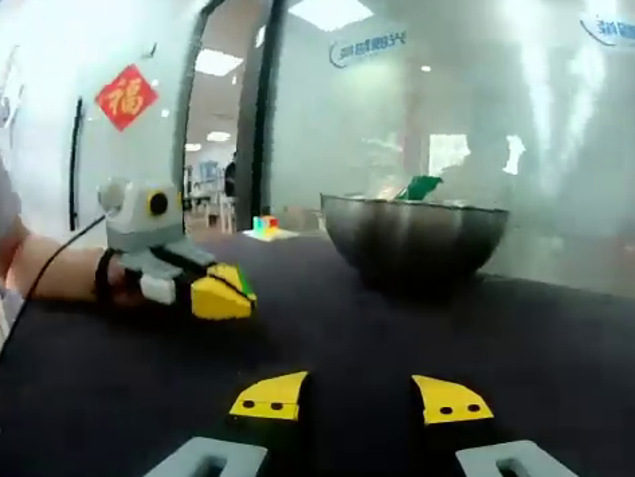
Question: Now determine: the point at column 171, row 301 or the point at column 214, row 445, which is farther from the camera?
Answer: The point at column 171, row 301.

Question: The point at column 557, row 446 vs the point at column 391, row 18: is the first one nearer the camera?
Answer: Yes.

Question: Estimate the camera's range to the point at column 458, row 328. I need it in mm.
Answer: 248 millimetres.

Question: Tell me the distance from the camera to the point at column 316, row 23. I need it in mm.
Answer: 720 millimetres.

